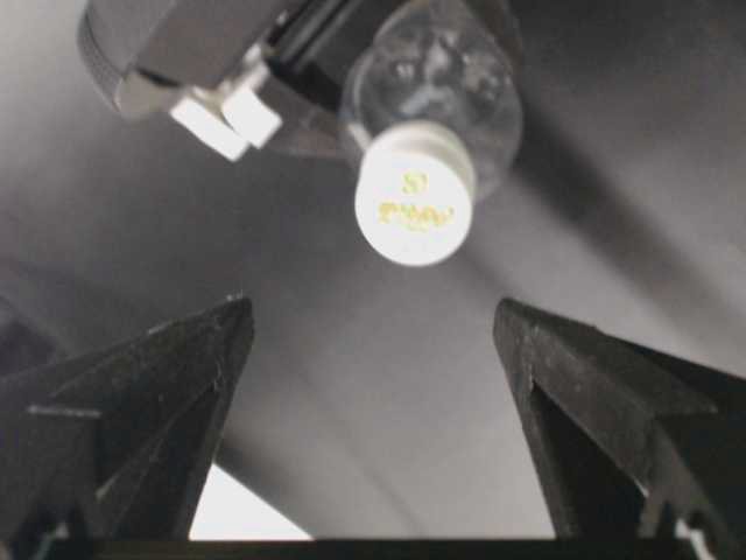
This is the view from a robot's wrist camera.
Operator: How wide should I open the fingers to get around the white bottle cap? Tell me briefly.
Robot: The real-world width of the white bottle cap is close to 0.032m.
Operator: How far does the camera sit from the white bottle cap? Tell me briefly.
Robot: Looking through the camera, the white bottle cap is about 0.197m away.
